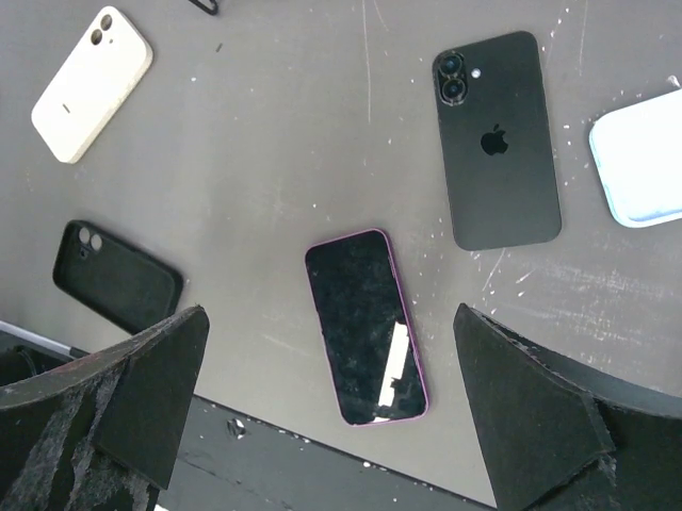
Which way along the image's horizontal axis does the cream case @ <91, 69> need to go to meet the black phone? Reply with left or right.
Right.
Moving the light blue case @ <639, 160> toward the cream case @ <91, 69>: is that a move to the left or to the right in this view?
Left.
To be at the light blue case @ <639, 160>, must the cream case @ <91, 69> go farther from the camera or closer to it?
Closer.
